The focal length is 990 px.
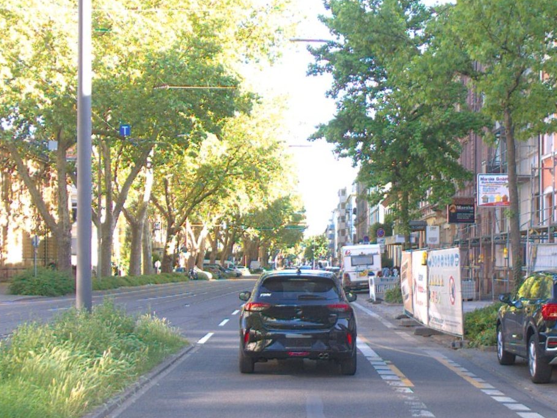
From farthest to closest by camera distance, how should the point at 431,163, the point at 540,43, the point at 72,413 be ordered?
the point at 431,163, the point at 540,43, the point at 72,413

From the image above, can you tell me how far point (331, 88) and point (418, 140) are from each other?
17.5 ft

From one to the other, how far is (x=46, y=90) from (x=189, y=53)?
7.51 m

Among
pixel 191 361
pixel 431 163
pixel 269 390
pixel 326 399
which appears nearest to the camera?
pixel 326 399

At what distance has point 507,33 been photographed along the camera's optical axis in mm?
17745

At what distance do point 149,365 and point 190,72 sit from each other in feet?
122

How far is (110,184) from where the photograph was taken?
2586 inches

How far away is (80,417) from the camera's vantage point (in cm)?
922

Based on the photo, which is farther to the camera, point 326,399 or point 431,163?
point 431,163

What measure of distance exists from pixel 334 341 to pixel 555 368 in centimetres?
307

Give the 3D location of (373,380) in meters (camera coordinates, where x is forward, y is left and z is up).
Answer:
(13.37, -1.30, -2.24)

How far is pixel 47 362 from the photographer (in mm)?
10339

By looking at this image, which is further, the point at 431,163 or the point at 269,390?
the point at 431,163

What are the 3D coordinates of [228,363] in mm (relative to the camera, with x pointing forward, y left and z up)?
(15290, 775, -2303)

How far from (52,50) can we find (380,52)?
122ft

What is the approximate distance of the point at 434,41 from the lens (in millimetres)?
21223

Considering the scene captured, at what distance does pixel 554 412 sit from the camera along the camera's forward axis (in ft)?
35.4

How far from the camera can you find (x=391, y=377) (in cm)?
1386

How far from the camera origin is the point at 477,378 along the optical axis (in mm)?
13976

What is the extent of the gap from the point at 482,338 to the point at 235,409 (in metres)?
9.90

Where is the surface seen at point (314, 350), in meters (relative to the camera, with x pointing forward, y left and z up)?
(13.25, -0.49, -1.83)

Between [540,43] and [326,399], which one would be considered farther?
[540,43]

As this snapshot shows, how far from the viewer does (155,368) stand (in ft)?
45.8
